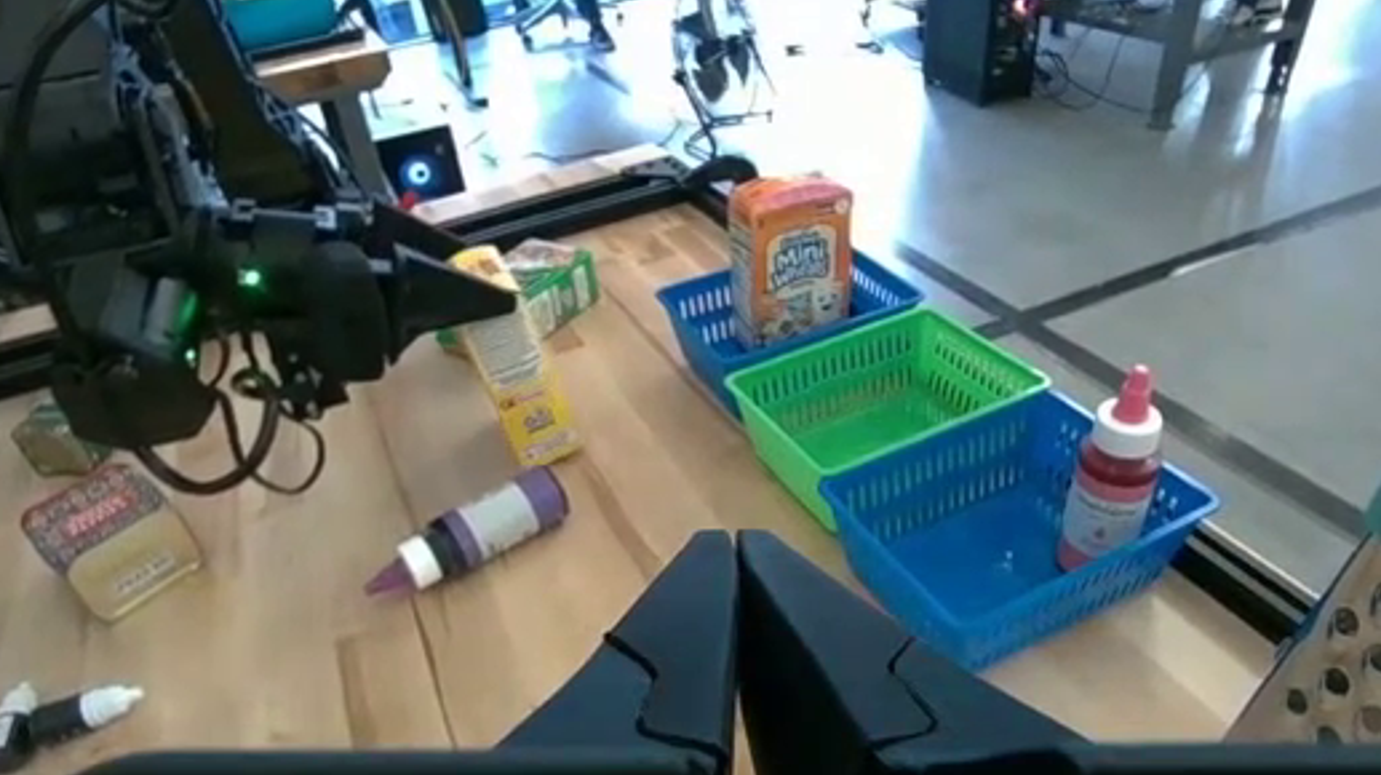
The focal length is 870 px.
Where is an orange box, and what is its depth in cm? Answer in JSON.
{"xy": [792, 255], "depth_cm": 57.1}
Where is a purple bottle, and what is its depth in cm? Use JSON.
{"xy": [519, 511], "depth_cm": 48.8}
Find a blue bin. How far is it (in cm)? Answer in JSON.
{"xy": [946, 509], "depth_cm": 47.8}
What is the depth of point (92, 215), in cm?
39.3
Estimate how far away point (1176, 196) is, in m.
2.613
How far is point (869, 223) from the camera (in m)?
2.699
